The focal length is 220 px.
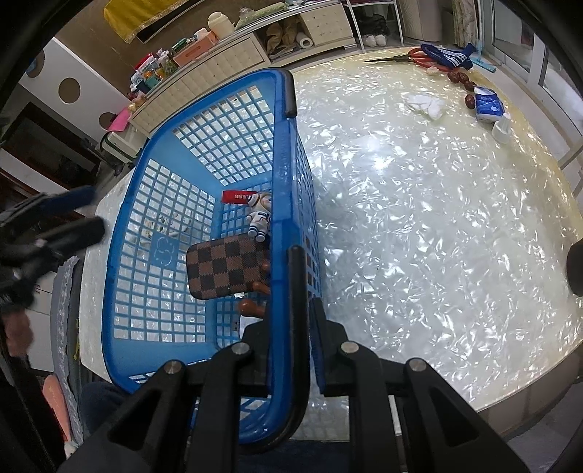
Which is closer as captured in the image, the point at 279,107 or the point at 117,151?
the point at 279,107

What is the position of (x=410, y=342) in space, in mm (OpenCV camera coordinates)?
(117, 96, 184)

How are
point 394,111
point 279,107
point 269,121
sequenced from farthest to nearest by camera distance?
point 394,111, point 269,121, point 279,107

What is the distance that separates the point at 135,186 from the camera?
19.0 cm

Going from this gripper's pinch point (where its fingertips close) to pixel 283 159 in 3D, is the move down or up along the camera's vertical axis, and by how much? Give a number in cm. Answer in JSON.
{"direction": "up", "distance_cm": 8.5}

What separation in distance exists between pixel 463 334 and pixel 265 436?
0.20 m

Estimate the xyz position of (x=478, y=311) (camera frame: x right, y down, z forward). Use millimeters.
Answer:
(191, 67, 161)

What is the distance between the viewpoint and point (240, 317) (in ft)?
0.79

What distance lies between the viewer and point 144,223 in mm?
203

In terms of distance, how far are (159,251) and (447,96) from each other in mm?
497

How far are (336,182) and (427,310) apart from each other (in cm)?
18.8

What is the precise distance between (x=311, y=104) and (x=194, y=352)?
1.391 feet

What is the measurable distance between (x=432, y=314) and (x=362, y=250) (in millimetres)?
103

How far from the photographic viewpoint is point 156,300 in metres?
0.20

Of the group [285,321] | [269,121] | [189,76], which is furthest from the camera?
[189,76]

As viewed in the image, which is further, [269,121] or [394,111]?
[394,111]

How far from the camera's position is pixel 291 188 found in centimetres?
11.0

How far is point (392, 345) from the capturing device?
0.624 feet

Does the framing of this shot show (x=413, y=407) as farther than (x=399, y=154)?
No

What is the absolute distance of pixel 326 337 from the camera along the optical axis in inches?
3.36

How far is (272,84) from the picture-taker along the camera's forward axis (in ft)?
0.55

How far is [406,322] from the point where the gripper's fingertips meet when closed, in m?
0.14

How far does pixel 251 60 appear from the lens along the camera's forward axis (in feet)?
3.65

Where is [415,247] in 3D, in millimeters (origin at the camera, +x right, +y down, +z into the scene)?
(131, 2, 212)

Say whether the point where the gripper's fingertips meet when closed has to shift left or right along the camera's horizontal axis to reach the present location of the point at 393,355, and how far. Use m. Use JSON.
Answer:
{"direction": "right", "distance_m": 0.099}

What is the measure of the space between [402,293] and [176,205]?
0.914ft

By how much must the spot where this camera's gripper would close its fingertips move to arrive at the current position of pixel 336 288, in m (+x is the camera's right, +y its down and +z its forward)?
(0.046, 0.009, 0.102)
